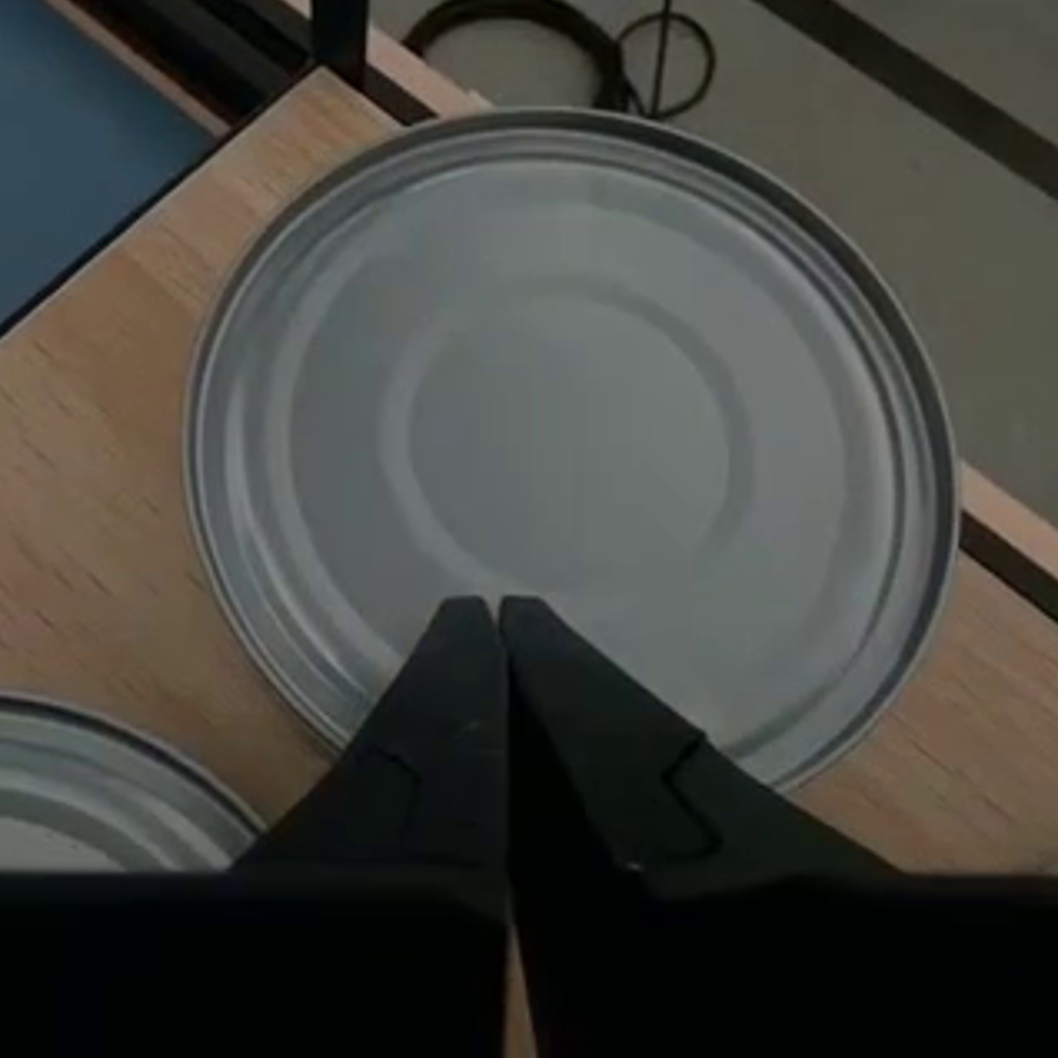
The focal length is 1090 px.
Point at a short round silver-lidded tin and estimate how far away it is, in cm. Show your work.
Position in the image: (567, 394)
Edges: (192, 399), (956, 474)
Span in the image = √((956 - 192)² + (474 - 399)²) = 768 px
Real span ≈ 8.5 cm
Distance = focal length × real span / span in the image = 1090 × 8.5 / 768 = 12.1 cm
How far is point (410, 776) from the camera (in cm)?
6.8
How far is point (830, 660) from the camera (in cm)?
11.6
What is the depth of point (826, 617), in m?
0.116
